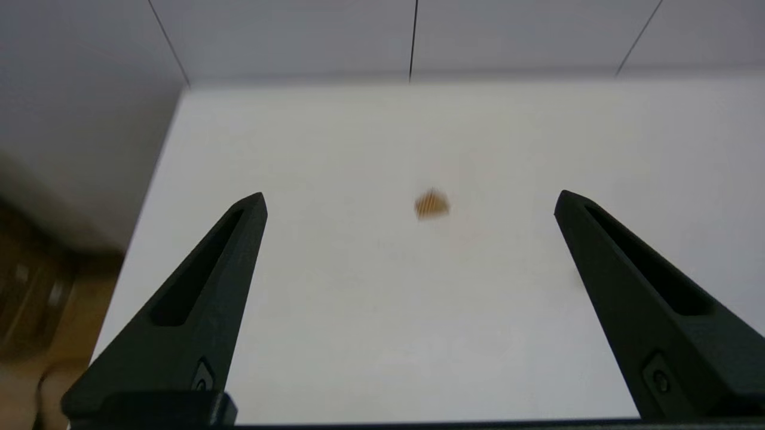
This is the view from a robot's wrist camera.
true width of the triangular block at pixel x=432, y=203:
5 centimeters
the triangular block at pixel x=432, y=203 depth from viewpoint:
55 centimeters
